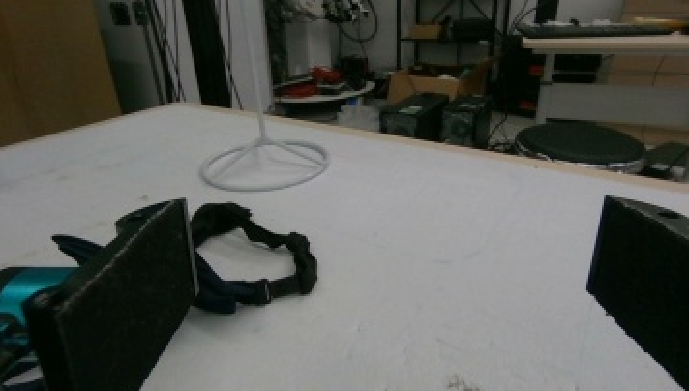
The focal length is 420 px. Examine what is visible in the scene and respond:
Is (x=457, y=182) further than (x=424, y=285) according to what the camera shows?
Yes

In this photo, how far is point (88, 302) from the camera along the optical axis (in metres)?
0.059

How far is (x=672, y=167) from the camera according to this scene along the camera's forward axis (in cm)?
185.0

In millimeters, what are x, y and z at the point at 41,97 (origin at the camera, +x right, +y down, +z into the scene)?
(-1265, -409, 1752)

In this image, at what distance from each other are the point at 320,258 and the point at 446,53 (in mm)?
3365

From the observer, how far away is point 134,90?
2362 mm

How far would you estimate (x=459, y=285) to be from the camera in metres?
0.260

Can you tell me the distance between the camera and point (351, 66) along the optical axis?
3.469 meters

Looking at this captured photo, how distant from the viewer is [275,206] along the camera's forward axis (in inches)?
14.53

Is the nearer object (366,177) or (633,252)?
(633,252)

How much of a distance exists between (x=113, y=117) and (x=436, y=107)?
151.4 cm

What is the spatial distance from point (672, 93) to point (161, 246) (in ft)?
6.485

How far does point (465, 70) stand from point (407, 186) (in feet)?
8.214

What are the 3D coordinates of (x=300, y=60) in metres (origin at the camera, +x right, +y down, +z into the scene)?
(-0.334, -1.037, 3.248)

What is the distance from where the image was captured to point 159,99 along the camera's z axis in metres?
2.276

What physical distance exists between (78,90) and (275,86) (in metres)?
1.459

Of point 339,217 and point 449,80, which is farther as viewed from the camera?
point 449,80

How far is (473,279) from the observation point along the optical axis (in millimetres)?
265

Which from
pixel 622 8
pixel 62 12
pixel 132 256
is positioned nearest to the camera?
pixel 132 256

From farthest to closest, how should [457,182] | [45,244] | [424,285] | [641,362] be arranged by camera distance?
[457,182] > [45,244] > [424,285] > [641,362]

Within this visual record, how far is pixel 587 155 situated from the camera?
104.4cm

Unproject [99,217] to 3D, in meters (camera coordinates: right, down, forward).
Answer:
(-0.212, 0.019, 0.363)

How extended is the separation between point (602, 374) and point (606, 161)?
99.5cm
